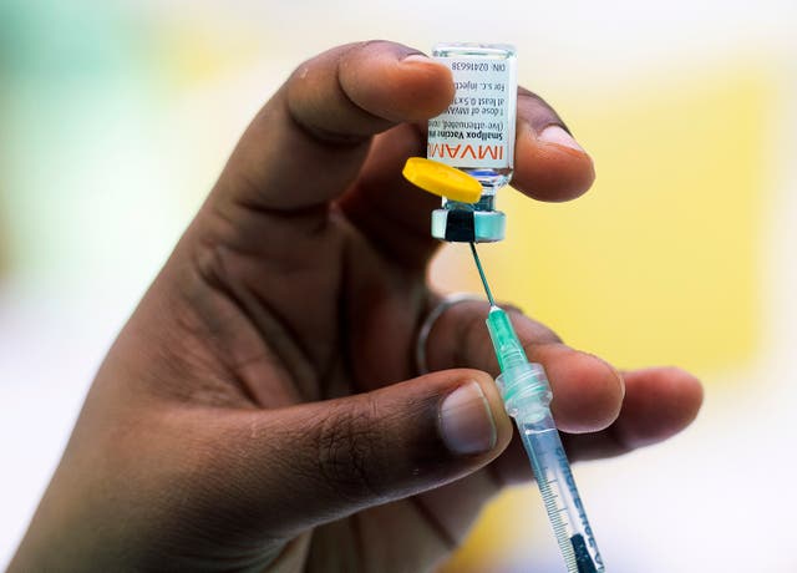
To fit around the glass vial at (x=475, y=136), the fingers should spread 0.6 in.
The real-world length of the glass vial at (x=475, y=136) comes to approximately 1.4 in.
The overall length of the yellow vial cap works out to 0.6 in.
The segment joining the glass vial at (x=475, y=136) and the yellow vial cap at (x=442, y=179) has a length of 0.5 in.
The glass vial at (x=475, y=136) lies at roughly 9.0 in from the camera.
